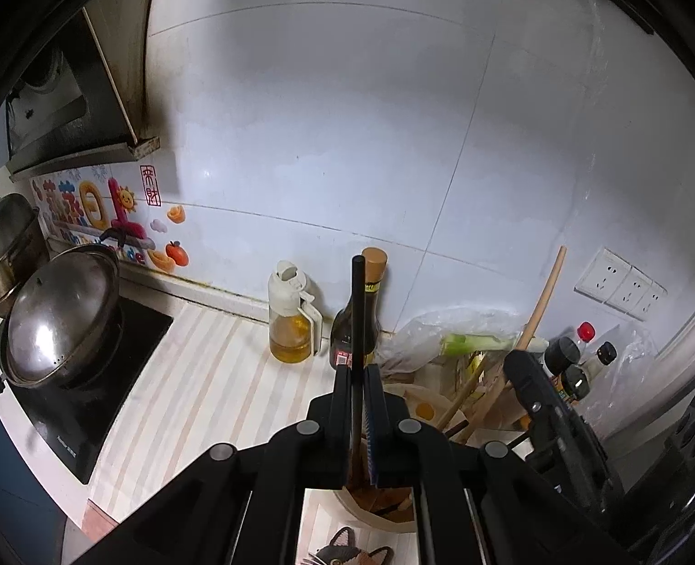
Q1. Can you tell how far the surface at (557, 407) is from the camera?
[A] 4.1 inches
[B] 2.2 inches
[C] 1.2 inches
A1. A

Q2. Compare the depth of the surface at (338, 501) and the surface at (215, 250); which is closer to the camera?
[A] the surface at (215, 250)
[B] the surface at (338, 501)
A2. B

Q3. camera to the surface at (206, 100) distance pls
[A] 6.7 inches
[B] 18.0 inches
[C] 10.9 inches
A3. C

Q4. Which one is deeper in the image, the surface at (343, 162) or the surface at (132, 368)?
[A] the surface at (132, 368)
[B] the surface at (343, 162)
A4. A

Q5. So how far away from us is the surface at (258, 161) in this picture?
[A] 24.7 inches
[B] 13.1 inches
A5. B

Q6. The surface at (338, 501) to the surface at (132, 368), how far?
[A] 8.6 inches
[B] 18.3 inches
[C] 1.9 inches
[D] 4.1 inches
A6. B

